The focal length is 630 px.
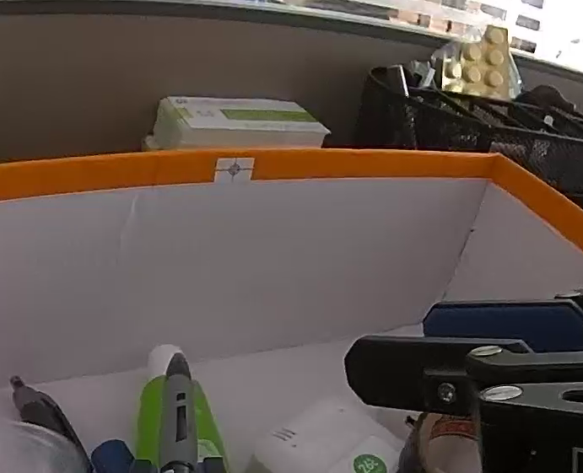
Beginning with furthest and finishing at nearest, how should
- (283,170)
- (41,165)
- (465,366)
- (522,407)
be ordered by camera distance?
(283,170), (41,165), (465,366), (522,407)

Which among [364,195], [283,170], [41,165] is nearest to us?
[41,165]

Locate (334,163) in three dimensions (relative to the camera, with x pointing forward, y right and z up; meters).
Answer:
(0.250, 0.017, 0.029)

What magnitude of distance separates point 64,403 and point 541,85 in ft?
1.419

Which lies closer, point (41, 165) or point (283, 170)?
point (41, 165)

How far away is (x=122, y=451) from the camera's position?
0.677 feet

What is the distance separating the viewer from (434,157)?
0.901 ft

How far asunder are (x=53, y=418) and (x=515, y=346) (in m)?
0.167

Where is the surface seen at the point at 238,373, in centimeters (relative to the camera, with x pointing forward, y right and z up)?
(27.3, -2.3, -6.0)

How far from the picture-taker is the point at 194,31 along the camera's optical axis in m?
0.369

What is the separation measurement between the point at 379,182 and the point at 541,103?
0.927 feet

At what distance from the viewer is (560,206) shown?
0.881 feet

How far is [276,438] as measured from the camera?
0.727 feet

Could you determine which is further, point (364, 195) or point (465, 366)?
point (364, 195)

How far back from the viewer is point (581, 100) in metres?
0.536

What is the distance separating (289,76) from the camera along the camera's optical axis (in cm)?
41.0

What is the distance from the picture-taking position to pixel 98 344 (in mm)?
241

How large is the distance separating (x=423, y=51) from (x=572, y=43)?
173 mm

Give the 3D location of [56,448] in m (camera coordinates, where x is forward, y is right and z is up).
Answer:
(0.211, -0.086, -0.078)

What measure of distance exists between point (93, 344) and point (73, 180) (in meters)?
0.074

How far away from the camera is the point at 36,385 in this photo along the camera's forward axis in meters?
0.236

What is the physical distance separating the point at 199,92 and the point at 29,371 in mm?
220

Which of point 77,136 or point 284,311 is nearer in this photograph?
point 284,311
